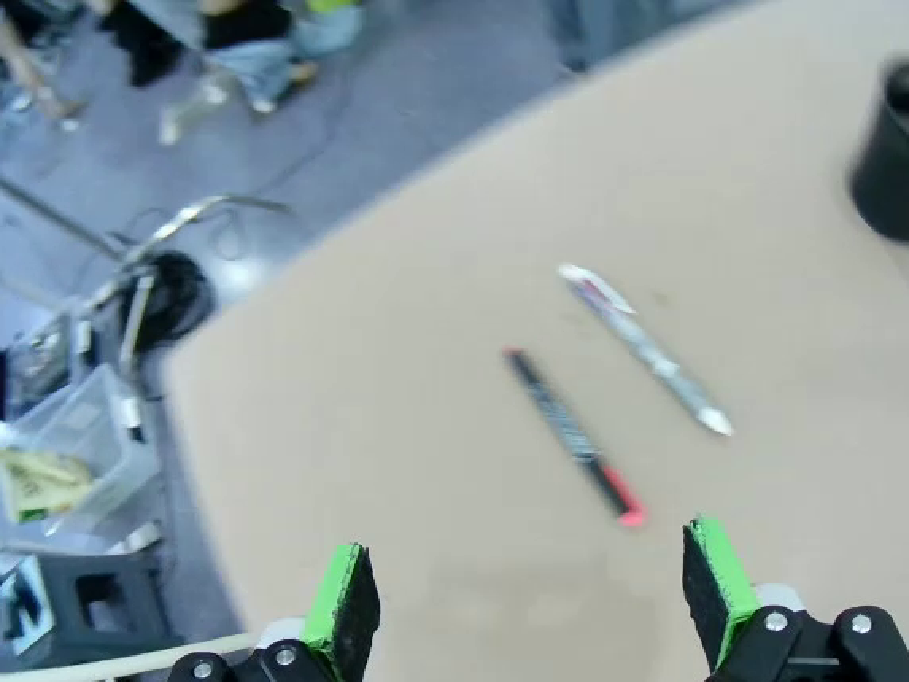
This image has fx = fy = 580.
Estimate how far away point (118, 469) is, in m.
1.425
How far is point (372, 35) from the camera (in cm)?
178.0
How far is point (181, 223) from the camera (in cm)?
147.4
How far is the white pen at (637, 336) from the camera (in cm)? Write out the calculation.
True size: about 14.9 cm
Opposite edges: (569, 265), (731, 433)
Apparent size = sqrt((731 - 569)^2 + (433 - 265)^2) = 233 px
Distance from the camera = focal length * true size / apparent size = 580 * 14.9 / 233 = 37.1 cm
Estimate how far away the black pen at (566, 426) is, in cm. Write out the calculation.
True size: about 13.4 cm
Opposite edges: (510, 350), (639, 524)
Apparent size = sqrt((639 - 510)^2 + (524 - 350)^2) = 217 px
Distance from the camera = focal length * true size / apparent size = 580 * 13.4 / 217 = 35.8 cm
